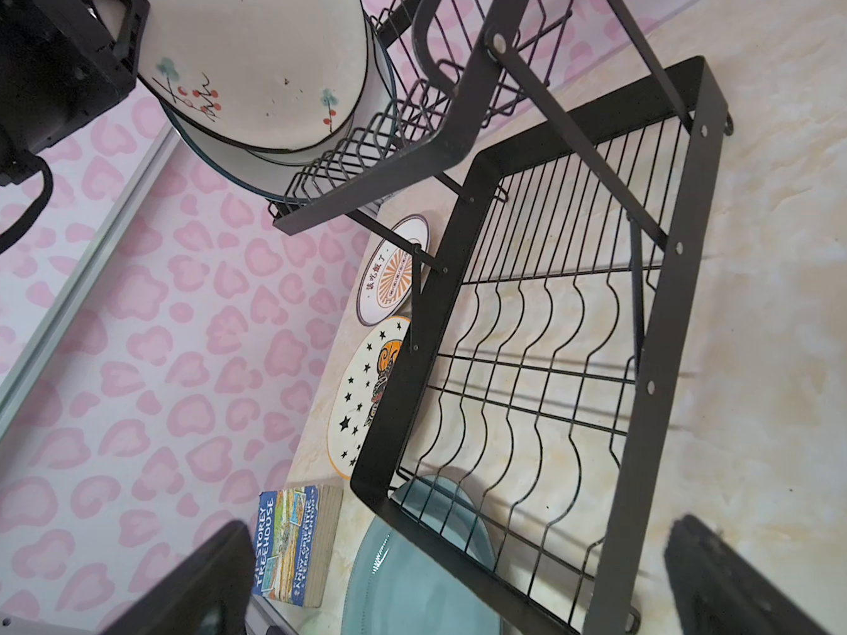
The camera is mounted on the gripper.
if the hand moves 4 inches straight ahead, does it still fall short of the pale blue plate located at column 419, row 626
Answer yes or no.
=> yes
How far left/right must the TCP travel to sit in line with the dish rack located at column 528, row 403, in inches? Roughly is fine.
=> 3 inches to the right
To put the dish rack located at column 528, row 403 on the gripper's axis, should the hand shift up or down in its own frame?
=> down
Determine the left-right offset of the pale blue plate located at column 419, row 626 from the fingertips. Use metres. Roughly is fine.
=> 0.03 metres to the left
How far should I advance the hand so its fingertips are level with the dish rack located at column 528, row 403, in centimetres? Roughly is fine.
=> 26 centimetres
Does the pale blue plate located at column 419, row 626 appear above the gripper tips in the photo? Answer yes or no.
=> no
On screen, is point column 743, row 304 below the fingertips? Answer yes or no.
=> no
